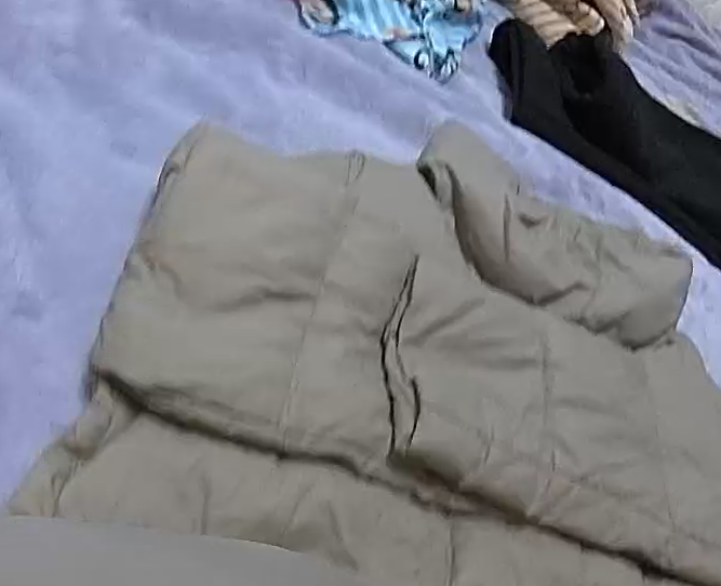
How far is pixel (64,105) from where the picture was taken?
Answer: Close to 40.5 centimeters.
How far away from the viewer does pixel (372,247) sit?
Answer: Maybe 38.1 centimeters.
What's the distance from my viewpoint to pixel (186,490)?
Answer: Around 26.6 centimeters.
